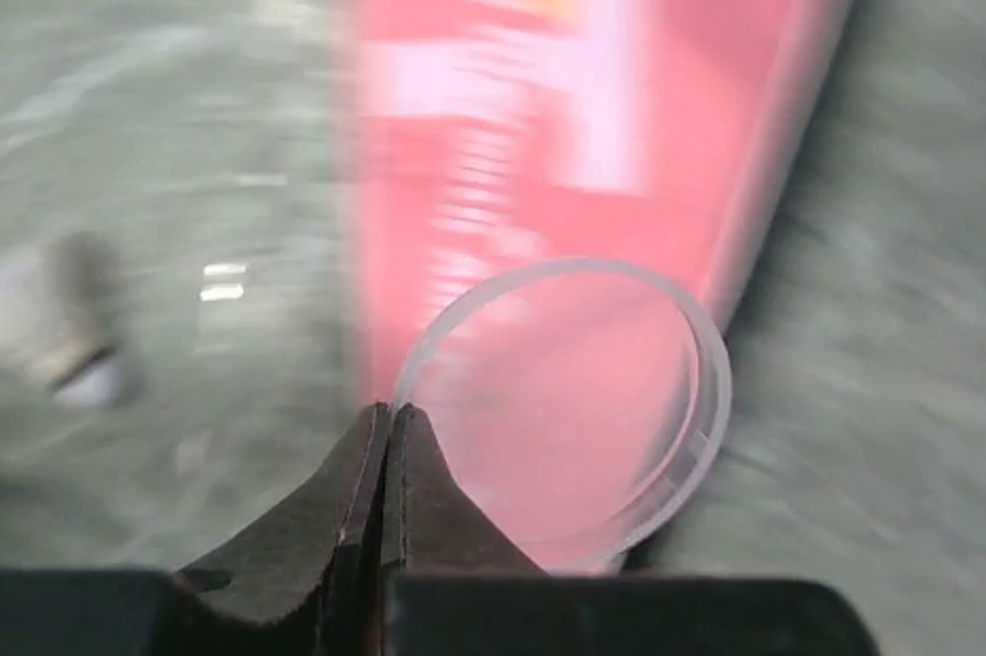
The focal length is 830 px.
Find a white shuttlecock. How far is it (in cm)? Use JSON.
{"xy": [28, 316], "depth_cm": 38.3}
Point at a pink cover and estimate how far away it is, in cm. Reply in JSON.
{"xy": [597, 3], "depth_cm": 28.3}
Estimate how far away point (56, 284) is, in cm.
39.2
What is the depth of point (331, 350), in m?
0.376
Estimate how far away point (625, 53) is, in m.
0.283
